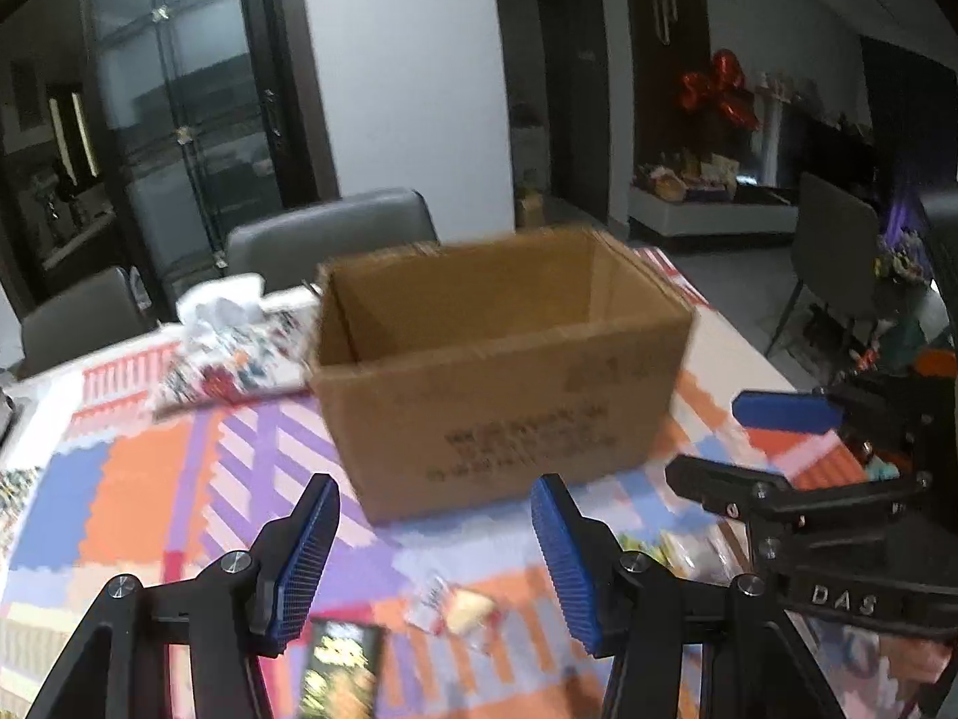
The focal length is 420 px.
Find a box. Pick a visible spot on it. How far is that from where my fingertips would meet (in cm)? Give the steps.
Where the fingertips would meet: at (434, 484), depth ≈ 13.1 cm
Box: at (468, 372), depth ≈ 21.3 cm
Forward = object depth − fingertip depth = 21.3 − 13.1 = 8.2 cm
Right of the fingertips ≈ 1.7 cm
Down from the fingertips ≈ -3.7 cm
Total distance = √(forward² + right² + down²) = √(8.2² + 1.7² + (-3.7)²) = 9.2 cm
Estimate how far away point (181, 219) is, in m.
1.264
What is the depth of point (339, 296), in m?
0.330
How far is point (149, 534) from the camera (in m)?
0.303
